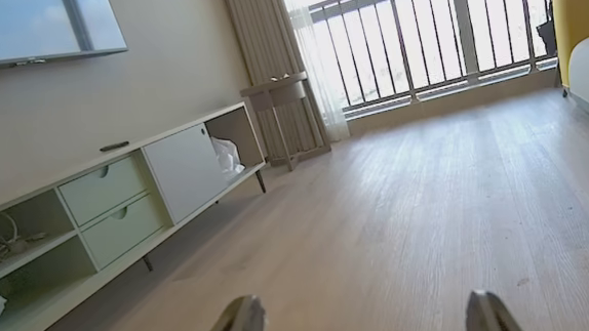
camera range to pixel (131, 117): 241 centimetres.
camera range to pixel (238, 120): 267 centimetres.
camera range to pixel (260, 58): 347 centimetres.
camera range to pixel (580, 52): 212 centimetres.
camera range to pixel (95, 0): 227 centimetres.
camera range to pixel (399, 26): 342 centimetres.
